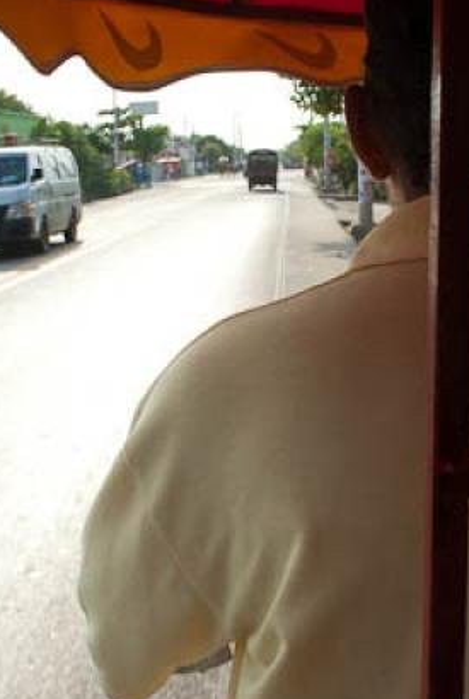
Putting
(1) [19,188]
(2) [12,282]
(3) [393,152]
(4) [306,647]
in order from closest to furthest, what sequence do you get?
(4) [306,647]
(3) [393,152]
(2) [12,282]
(1) [19,188]

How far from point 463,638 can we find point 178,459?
30 centimetres

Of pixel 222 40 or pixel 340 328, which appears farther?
pixel 222 40

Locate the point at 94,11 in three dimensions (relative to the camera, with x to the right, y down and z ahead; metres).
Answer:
(-0.37, -0.89, 2.54)

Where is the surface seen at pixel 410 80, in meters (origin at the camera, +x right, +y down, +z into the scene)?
(0.18, -0.27, 0.95)

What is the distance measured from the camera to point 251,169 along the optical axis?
151ft

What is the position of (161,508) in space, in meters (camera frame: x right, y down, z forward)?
(-0.07, 0.15, 0.91)

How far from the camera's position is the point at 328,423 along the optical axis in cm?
83

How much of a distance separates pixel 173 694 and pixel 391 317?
283 cm

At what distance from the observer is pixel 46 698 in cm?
331

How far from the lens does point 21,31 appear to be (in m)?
2.30

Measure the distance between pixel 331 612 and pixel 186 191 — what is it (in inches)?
1781

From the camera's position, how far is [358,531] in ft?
2.69

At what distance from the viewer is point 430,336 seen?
2.36 ft

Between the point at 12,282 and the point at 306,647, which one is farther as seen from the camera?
the point at 12,282

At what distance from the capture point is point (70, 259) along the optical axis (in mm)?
16449

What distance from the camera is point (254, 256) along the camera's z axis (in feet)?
53.7

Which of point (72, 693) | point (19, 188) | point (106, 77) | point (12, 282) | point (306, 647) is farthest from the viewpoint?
point (19, 188)

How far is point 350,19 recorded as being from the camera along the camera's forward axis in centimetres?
291

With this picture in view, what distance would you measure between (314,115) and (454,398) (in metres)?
19.0

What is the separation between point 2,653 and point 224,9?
2358 millimetres

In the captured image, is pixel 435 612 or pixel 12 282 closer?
pixel 435 612

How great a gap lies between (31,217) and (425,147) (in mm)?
16014
